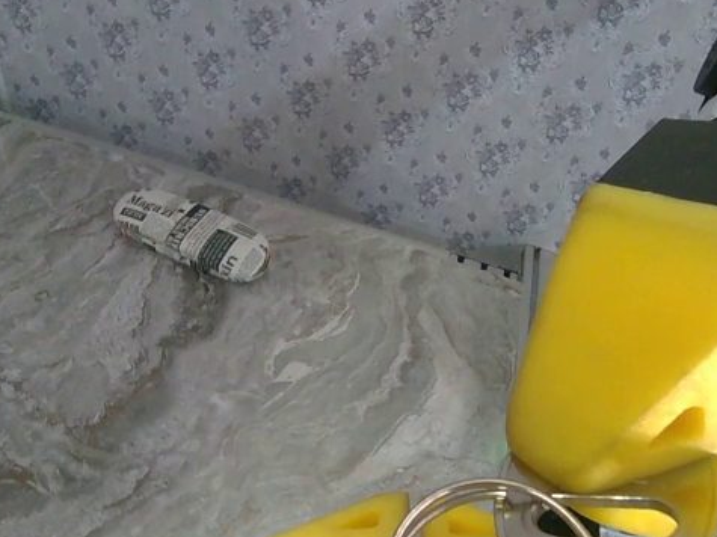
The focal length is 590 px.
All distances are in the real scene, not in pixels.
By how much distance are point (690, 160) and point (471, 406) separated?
479 mm

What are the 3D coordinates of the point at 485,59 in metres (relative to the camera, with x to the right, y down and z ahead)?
(0.134, -0.219, 0.628)

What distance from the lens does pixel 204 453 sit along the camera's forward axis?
1.501 ft

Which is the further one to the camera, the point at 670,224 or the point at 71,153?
the point at 71,153

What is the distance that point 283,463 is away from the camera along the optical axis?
18.17 inches

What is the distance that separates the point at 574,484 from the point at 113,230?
62.9 cm

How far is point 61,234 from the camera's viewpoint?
61.0 cm

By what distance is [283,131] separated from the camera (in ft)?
2.446

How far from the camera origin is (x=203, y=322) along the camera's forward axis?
1.825 feet

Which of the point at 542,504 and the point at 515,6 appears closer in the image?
the point at 542,504

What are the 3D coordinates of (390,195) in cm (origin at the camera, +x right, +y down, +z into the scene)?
(4.1, -9.2, 75.7)

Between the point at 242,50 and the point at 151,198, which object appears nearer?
the point at 151,198

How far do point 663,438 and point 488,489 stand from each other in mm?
22

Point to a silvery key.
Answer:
[601, 536]

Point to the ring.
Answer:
[494, 489]

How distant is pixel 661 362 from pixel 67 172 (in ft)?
2.380

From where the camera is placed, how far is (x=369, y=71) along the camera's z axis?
2.199 ft

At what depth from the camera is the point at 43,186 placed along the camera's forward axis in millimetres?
659

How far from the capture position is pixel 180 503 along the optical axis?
0.425 metres
